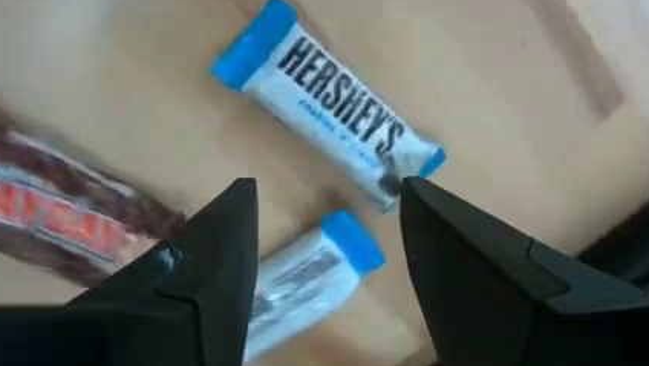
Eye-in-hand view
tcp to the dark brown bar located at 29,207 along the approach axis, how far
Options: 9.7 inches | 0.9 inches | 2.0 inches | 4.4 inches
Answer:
2.0 inches
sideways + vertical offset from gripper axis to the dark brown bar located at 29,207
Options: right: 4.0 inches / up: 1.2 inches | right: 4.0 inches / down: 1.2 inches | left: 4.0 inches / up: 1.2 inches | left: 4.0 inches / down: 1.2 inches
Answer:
left: 4.0 inches / down: 1.2 inches
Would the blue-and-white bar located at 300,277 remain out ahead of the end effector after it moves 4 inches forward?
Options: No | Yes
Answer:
No
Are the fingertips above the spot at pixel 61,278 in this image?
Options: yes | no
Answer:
yes
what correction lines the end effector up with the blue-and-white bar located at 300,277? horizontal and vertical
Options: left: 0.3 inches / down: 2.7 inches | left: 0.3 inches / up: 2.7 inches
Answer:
left: 0.3 inches / down: 2.7 inches
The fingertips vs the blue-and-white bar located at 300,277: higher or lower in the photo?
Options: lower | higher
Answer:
higher
